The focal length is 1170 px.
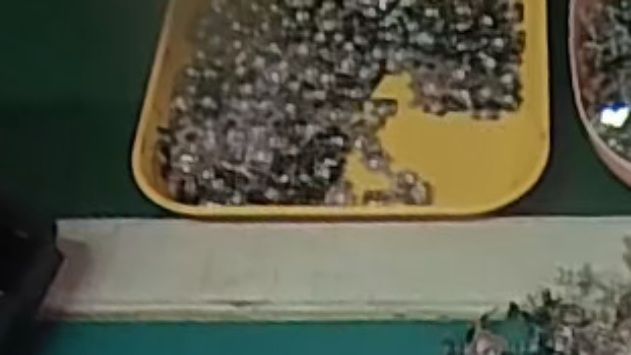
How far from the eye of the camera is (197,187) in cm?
41.4

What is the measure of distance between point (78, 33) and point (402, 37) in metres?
0.26

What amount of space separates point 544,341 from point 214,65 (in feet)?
0.57

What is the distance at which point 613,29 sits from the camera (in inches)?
16.28

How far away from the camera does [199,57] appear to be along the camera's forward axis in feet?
1.49

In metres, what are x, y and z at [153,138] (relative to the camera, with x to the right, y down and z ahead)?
(-0.058, -0.014, 0.427)

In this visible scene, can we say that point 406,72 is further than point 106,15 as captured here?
No

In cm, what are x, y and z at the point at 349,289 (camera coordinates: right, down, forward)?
(1.1, 3.6, 38.0)

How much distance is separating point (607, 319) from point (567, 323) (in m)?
0.01

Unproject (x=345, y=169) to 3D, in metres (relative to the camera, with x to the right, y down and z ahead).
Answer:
(0.011, -0.003, 0.416)

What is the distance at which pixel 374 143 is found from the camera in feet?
1.39

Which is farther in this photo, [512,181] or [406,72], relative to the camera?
[406,72]

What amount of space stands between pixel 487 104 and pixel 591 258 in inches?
3.24

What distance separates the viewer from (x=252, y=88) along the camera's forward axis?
441 mm

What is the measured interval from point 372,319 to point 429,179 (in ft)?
0.20

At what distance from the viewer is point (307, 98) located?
1.435ft

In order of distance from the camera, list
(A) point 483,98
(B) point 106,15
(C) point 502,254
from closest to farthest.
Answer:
(C) point 502,254 → (A) point 483,98 → (B) point 106,15

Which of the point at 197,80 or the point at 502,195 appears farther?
the point at 197,80

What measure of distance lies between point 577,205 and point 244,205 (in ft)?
0.38

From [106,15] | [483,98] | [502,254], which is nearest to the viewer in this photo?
[502,254]

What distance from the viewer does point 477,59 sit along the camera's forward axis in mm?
438

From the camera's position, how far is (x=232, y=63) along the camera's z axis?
1.475ft

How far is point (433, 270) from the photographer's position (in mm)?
379
